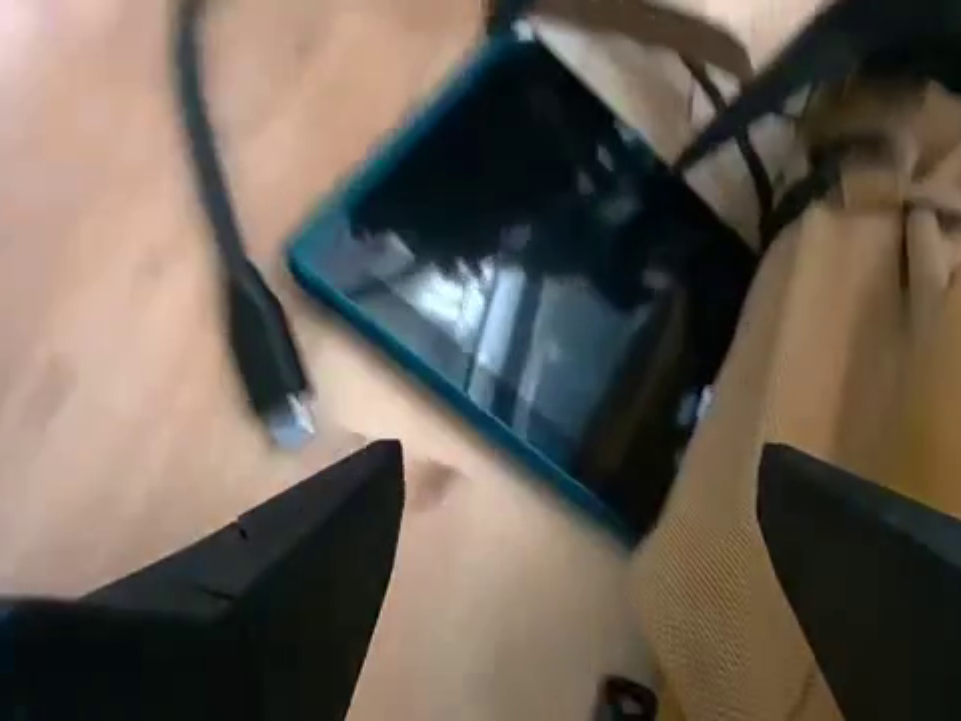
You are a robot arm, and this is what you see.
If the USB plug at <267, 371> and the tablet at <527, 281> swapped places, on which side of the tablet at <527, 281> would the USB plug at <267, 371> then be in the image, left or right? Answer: Right
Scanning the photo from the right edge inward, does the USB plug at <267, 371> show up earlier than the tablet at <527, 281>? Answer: No
